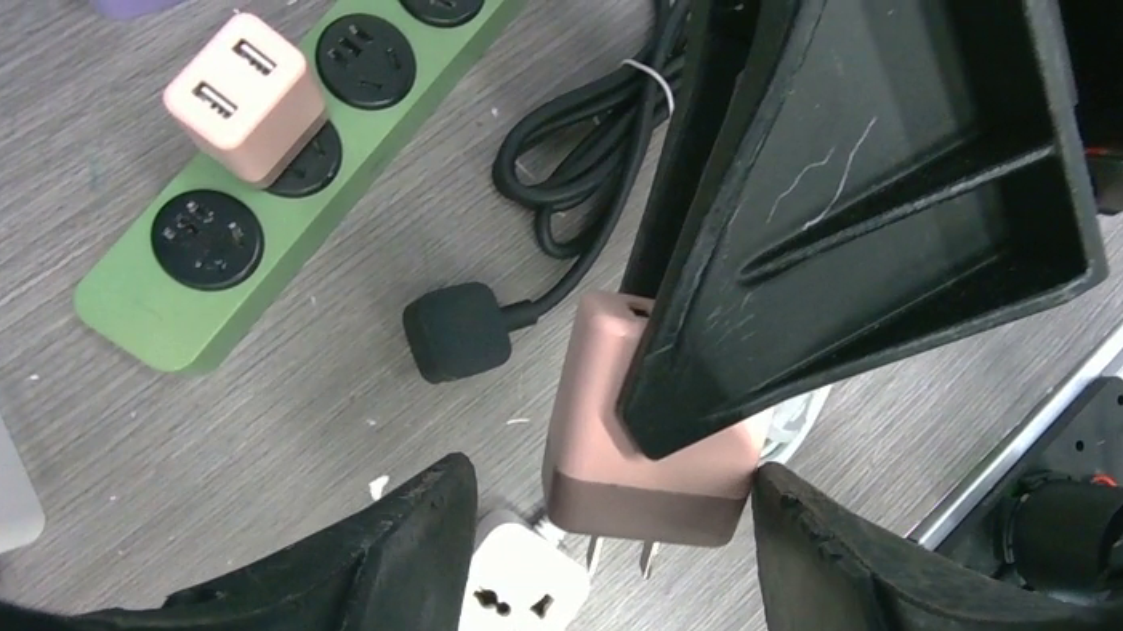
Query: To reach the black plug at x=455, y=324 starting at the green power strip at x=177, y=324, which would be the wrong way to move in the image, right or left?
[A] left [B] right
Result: [A]
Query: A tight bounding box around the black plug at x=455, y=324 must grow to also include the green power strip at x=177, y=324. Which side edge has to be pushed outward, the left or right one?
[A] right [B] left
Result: [B]
